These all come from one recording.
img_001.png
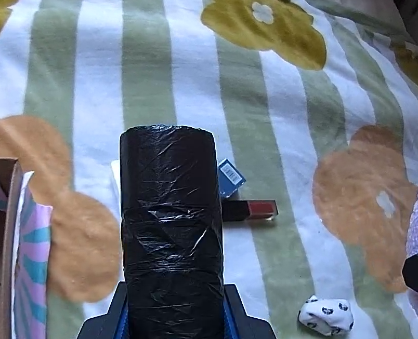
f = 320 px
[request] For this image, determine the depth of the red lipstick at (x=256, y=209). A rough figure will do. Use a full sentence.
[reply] The picture puts the red lipstick at (x=256, y=209) at a depth of 397 millimetres.
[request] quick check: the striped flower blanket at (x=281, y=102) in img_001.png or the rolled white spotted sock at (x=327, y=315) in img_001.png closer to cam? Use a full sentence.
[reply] When the striped flower blanket at (x=281, y=102) in img_001.png and the rolled white spotted sock at (x=327, y=315) in img_001.png are compared by distance to the camera, the closer is the rolled white spotted sock.
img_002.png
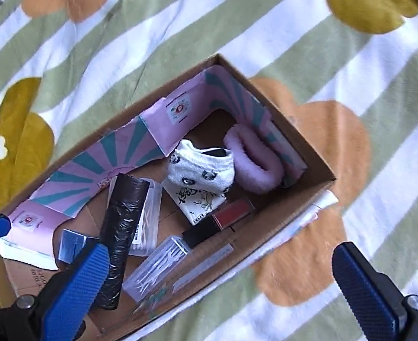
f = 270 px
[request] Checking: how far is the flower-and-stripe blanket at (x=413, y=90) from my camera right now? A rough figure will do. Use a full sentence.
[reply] Relative to the camera, the flower-and-stripe blanket at (x=413, y=90) sits at a depth of 283 millimetres.
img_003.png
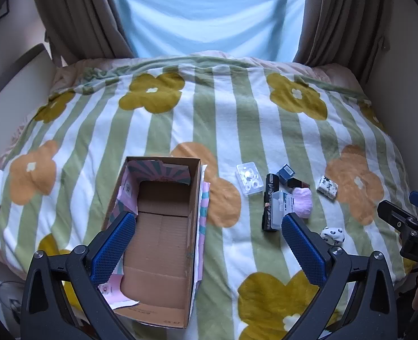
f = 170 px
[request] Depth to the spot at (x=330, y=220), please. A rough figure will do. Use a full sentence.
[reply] The z-distance from the camera to the spot at (x=330, y=220) is 374 millimetres.
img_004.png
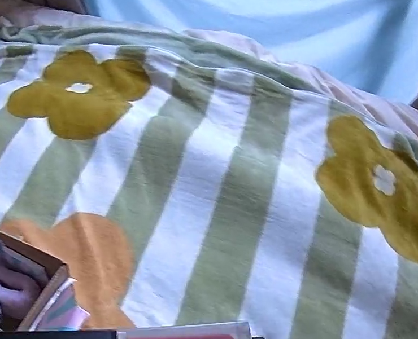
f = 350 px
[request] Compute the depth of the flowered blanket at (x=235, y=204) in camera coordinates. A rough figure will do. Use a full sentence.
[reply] The range from the camera to the flowered blanket at (x=235, y=204) is 476 millimetres.
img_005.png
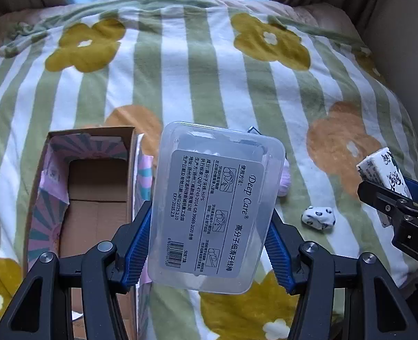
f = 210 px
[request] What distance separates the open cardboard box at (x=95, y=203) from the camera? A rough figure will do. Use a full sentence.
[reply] The distance from the camera to the open cardboard box at (x=95, y=203) is 348 millimetres.
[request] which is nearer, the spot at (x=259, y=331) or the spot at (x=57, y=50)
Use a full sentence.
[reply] Looking at the spot at (x=259, y=331) and the spot at (x=57, y=50), what sits nearer the lens is the spot at (x=259, y=331).
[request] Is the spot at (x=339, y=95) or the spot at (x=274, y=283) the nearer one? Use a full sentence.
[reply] Looking at the spot at (x=339, y=95) and the spot at (x=274, y=283), what sits nearer the lens is the spot at (x=274, y=283).
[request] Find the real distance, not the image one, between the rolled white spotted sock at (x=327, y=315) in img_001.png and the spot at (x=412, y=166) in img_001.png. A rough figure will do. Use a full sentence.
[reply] As the crow flies, the rolled white spotted sock at (x=327, y=315) in img_001.png to the spot at (x=412, y=166) in img_001.png is 368 millimetres.
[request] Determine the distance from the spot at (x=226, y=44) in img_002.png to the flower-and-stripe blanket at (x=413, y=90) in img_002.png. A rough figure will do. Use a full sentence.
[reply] Measured in 3D, the distance from the spot at (x=226, y=44) in img_002.png to the flower-and-stripe blanket at (x=413, y=90) in img_002.png is 284 millimetres.
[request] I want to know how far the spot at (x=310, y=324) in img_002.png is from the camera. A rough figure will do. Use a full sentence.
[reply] The camera depth at the spot at (x=310, y=324) in img_002.png is 260 millimetres.
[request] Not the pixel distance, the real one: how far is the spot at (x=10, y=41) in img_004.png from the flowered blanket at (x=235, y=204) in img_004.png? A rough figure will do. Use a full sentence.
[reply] In the real scene, the spot at (x=10, y=41) in img_004.png and the flowered blanket at (x=235, y=204) in img_004.png are separated by 726 millimetres, point to point.
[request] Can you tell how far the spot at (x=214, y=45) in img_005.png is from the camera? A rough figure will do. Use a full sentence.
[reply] Measured from the camera, the spot at (x=214, y=45) in img_005.png is 506 millimetres away.
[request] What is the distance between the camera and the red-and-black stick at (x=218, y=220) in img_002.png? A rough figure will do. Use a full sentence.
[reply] The camera depth at the red-and-black stick at (x=218, y=220) in img_002.png is 281 millimetres.
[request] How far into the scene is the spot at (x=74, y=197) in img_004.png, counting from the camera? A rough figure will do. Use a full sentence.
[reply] The camera depth at the spot at (x=74, y=197) in img_004.png is 461 millimetres.
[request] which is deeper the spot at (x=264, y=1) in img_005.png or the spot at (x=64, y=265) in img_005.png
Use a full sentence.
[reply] Of the two, the spot at (x=264, y=1) in img_005.png and the spot at (x=64, y=265) in img_005.png, the farther is the spot at (x=264, y=1) in img_005.png.
